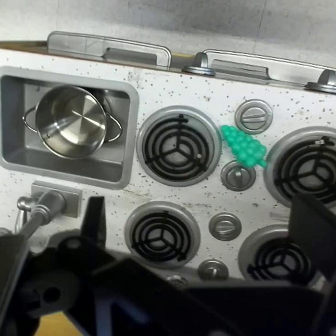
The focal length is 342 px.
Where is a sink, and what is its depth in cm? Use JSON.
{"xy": [65, 168], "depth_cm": 61.7}
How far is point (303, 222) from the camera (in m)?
0.15
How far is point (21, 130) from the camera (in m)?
0.64
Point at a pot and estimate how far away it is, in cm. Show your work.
Position in the image: (72, 122)
Opposite edges: (45, 94), (96, 150)
Size in the image = sqrt((96 - 45)^2 + (150 - 94)^2) = 76 px
Real size ≈ 12.8 cm
Depth = focal length * real size / size in the image = 342 * 12.8 / 76 = 57.6 cm
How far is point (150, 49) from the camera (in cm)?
64.0
